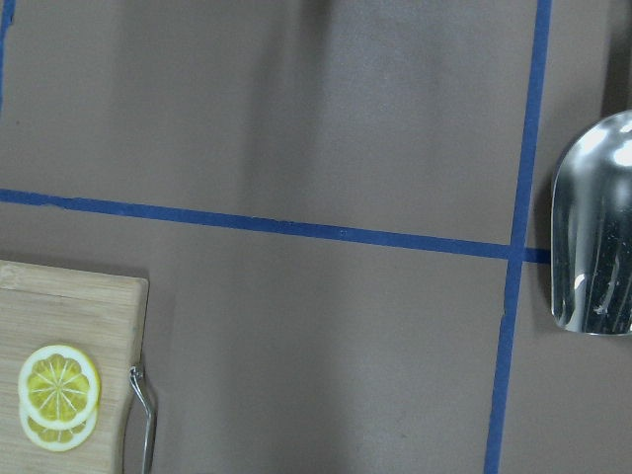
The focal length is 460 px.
Prompt: Does the metal scoop or the spot at (x=42, y=208) sit farther from the camera?
Response: the spot at (x=42, y=208)

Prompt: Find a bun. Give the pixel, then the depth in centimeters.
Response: bun not found

Prompt: Estimate how far the spot at (x=163, y=402) lies from the spot at (x=43, y=412) in the physical scene.
Response: approximately 7.9 cm

